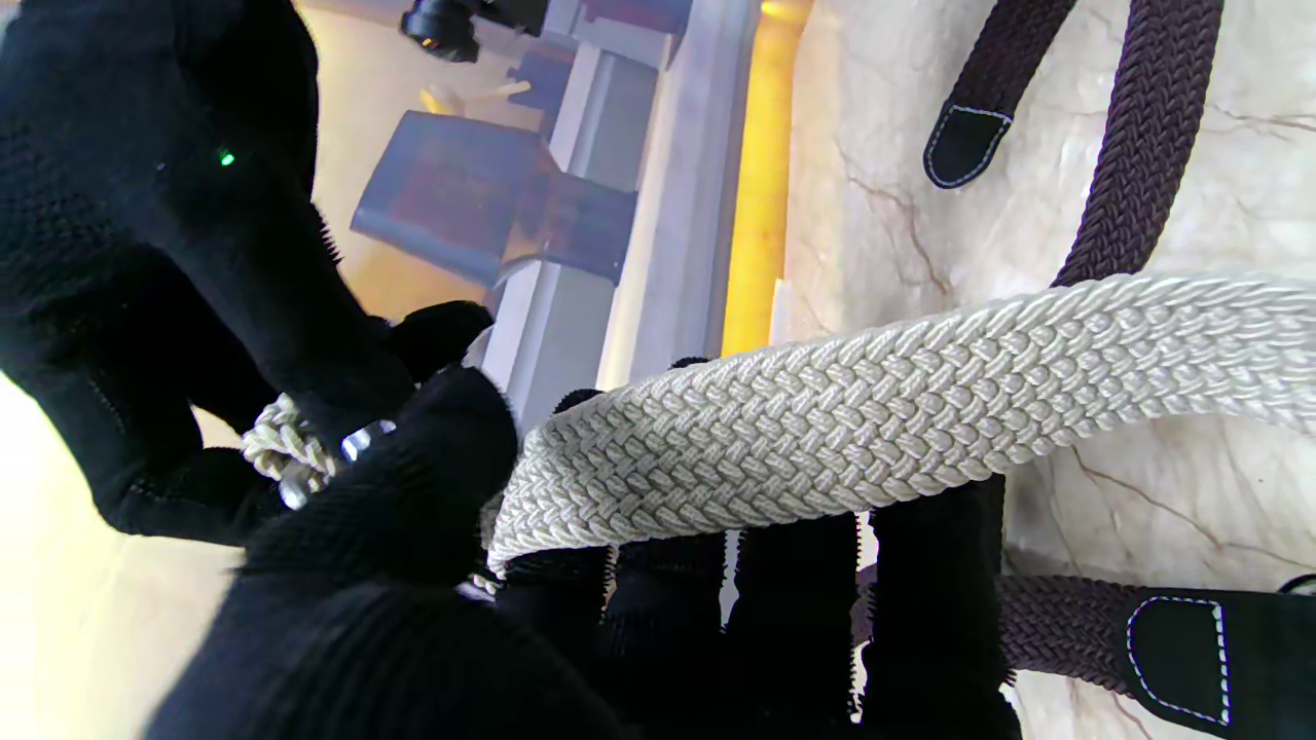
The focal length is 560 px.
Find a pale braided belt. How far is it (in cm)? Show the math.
Location: (793, 433)
Edge pixels: (885, 327), (914, 497)
Size in pixels = √((914 - 885)² + (497 - 327)²) = 172 px
Actual size ≈ 3.1 cm
Distance = focal length · actual size / size in pixels = 560 · 3.1 / 172 = 10.1 cm
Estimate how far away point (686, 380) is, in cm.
10.8
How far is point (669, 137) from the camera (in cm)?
64.4
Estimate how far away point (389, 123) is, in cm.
56.4
